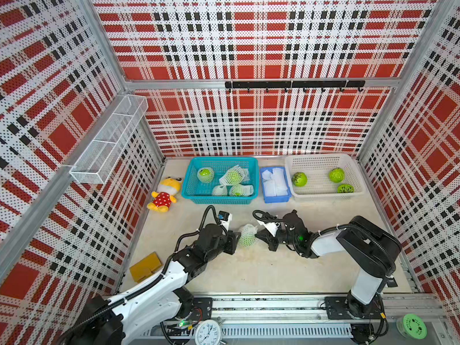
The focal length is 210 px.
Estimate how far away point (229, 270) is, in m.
0.840
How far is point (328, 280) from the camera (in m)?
0.818
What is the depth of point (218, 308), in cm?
76.2
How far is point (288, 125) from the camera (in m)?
1.124
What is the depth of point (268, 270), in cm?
83.8
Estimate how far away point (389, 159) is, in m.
1.024
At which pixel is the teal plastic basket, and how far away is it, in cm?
(223, 180), 99.7 cm
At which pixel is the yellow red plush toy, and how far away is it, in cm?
(170, 187), 103.4 cm
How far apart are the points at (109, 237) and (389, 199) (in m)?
1.250
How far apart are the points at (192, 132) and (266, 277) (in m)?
0.813
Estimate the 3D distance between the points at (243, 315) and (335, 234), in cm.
45.1
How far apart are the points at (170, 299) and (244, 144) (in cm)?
85.3
